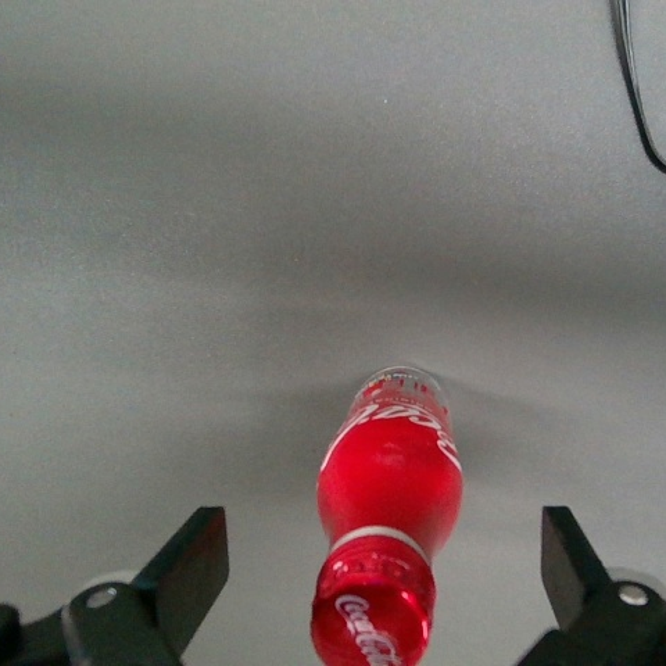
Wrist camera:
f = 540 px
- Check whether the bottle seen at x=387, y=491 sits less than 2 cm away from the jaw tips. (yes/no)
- Yes.
